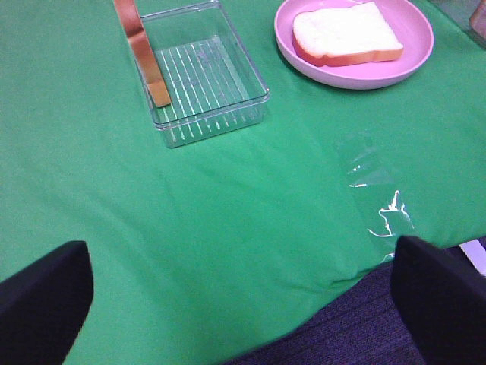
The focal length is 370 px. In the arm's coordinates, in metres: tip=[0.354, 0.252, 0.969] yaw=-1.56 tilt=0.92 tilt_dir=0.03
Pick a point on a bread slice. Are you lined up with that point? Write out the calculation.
Bread slice: at (329, 36)
Where the gripper would land, going straight down: (240, 350)
Error right in the image ≈ 0.117 m
Error up in the image ≈ 0.374 m
Image right, in the arm's axes = (cos(yaw), sin(yaw)) = (cos(-1.56), sin(-1.56)) = (0.011, -1.000)
Image up, in the arm's axes = (-sin(yaw), cos(yaw)) = (1.000, 0.011)
Move = error right × image right + error up × image up = 0.117 × (0.011, -1.000) + 0.374 × (1.000, 0.011) = (0.375, -0.113) m
Goal = tip + move = (0.354, 0.252) + (0.375, -0.113) = (0.729, 0.139) m
Length of the move = √(0.375² + (-0.113)²) = 0.392 m
Lined up (within 0.02 m)? 0.392 ≥ 0.02, so no
